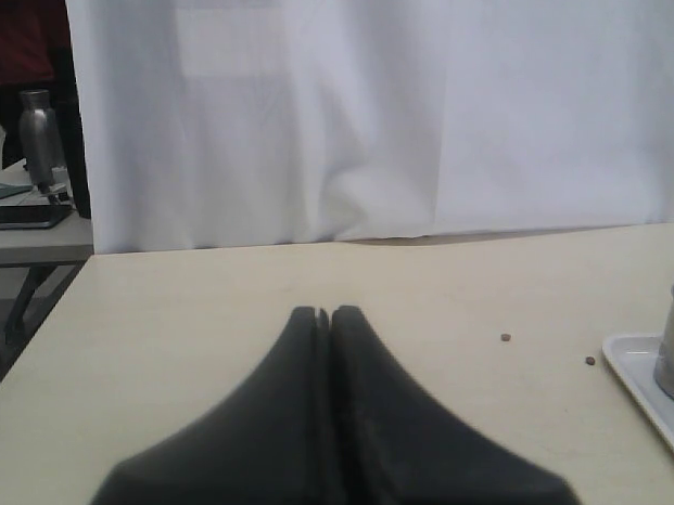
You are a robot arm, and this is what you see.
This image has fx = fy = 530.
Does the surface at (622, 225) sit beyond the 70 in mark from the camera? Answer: No
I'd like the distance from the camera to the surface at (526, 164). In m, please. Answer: ~0.663 m
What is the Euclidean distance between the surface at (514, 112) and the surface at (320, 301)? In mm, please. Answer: ~326 mm
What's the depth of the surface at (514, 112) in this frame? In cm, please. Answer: ~63.5 cm
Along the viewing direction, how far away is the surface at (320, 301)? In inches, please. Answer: ~22.2 in
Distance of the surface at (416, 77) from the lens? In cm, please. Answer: ~60.2 cm
